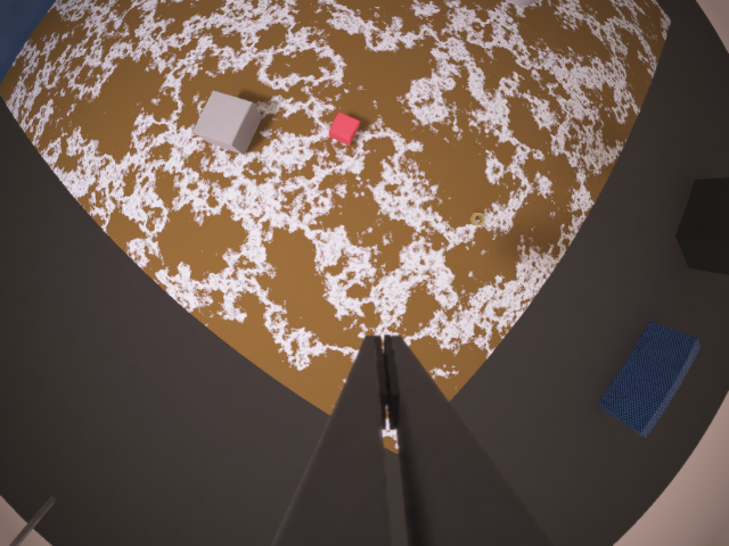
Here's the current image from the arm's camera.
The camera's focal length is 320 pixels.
1. Depth comparison between the cube seen at 344,129 and the nut seen at 481,218: which is farther?
nut
2. In this picture, how far from the camera is the surface at 58,143 (inches)? A rough figure will do. Number only.
10
3. what's the real distance the surface at 543,56 to the nut seen at 481,218
Report lengths in inches. A rough figure will do. Number only.
9
4. Is it the case that the surface at 13,199 is closer to the camera than the surface at 447,123? Answer yes or no.
No
5. distance camera the surface at 188,82
Report lengths in inches. A rough figure will do. Number only.
10
6. Depth-wise, how much farther is the surface at 531,499 than the surface at 543,56 (inches)? A rough figure will do. Number only.
47
